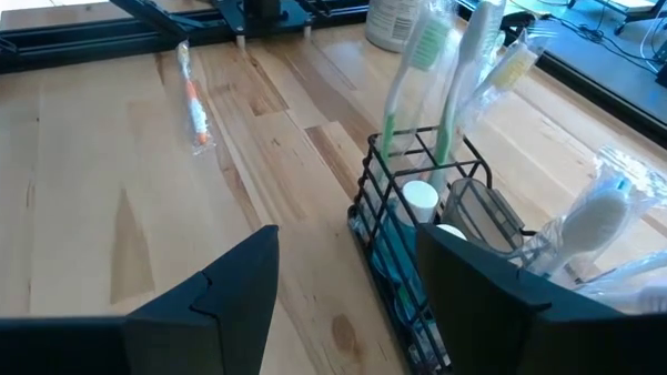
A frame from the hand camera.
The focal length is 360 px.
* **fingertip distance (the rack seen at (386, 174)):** 13 centimetres
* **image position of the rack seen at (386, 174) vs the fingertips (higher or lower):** higher
